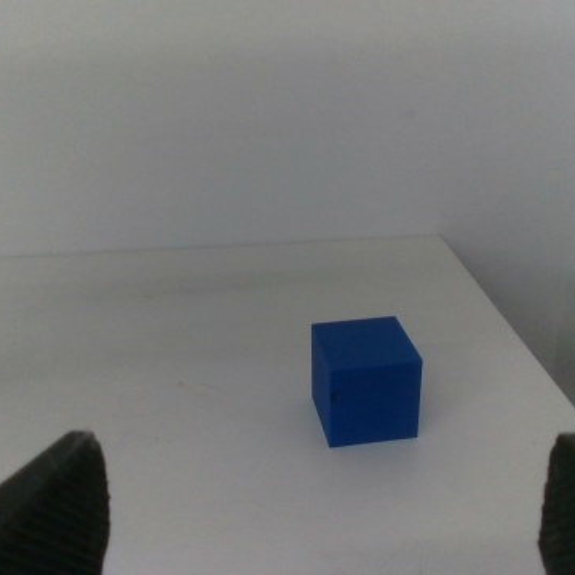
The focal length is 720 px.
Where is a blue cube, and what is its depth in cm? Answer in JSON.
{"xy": [366, 361], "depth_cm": 38.4}
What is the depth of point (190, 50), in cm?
58.5
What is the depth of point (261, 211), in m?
0.654
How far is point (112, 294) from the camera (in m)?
0.578
